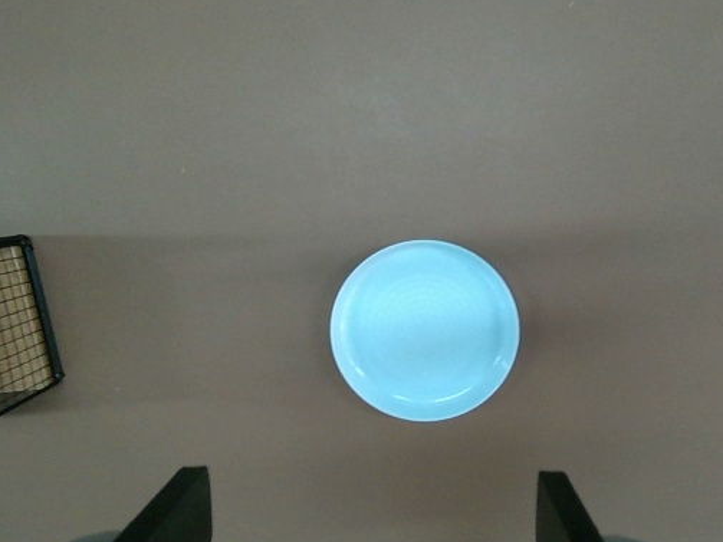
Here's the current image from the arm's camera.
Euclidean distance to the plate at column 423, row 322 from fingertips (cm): 39.5
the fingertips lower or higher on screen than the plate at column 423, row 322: lower
